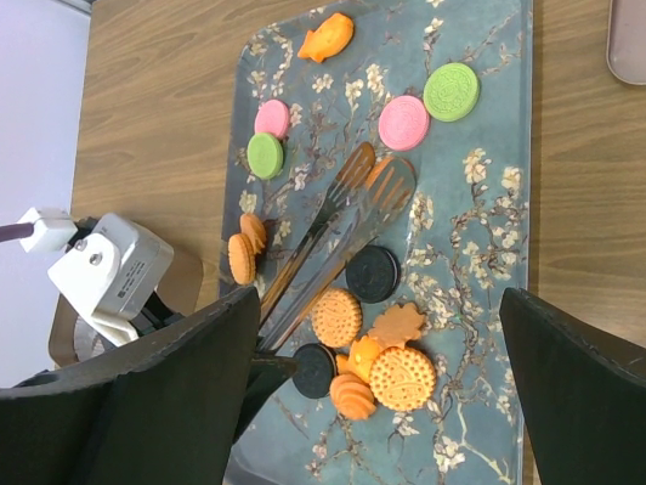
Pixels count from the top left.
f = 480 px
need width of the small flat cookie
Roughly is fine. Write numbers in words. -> four centimetres
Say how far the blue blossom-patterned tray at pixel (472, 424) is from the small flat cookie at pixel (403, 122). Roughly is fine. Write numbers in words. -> twenty-three centimetres
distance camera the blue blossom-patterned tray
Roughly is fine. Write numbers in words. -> thirty-three centimetres
